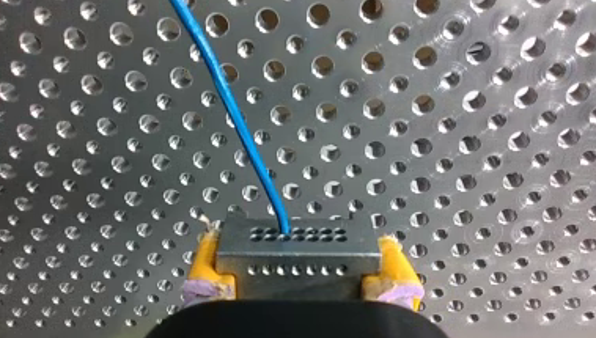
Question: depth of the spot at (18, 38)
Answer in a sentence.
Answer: It's about 8 in away.

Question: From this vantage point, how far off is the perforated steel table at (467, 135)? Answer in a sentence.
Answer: I'd say 8 in.

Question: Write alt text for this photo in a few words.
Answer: Gripper holding grey block with blue cable

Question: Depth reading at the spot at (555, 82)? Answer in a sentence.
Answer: It's about 7 in away.

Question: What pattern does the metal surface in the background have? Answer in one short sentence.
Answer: It is covered with rows of round holes.

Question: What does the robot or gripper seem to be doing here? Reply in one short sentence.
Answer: It seems to be holding a connector-like block with a blue cable in it.

